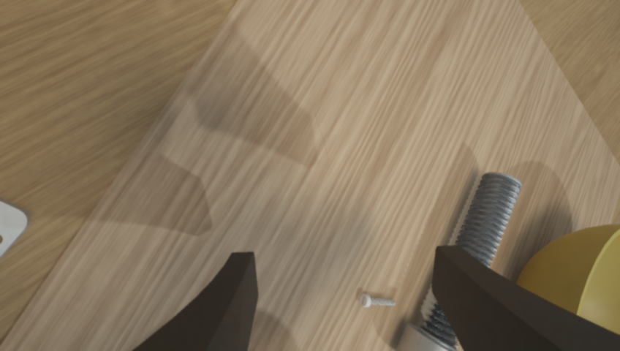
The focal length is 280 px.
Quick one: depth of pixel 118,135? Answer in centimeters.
9.3cm
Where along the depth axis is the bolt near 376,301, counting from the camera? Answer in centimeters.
13.9cm
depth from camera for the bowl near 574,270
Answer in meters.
0.154m
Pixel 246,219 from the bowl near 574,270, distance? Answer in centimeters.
17.7cm
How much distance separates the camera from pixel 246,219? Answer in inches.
4.4in
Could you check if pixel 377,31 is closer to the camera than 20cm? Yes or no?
yes
